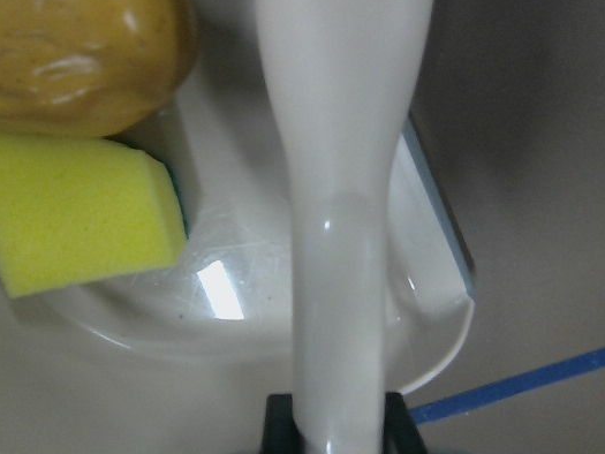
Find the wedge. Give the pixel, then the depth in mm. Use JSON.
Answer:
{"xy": [74, 214], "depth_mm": 154}

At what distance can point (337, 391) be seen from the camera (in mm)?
132

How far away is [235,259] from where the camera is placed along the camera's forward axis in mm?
210

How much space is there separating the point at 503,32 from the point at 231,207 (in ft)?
0.37

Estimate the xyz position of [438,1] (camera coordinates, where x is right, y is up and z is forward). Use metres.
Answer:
(0.044, 0.073, 0.172)

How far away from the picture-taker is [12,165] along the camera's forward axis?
0.14m

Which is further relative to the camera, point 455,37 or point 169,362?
point 169,362

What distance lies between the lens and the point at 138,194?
159 millimetres

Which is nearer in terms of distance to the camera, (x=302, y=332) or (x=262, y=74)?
(x=302, y=332)

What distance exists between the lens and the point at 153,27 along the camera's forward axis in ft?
0.40

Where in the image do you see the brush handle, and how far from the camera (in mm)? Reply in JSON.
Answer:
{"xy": [339, 186], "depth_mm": 124}

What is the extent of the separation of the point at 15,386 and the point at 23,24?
97mm

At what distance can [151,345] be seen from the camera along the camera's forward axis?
0.22 metres

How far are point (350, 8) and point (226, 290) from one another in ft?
0.43

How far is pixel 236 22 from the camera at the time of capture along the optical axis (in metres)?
0.18

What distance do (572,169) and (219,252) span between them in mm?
134

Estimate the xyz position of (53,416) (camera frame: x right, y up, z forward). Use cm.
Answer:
(-7.1, -5.4, 15.1)

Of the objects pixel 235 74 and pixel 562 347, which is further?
pixel 562 347

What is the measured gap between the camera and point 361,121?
120 mm
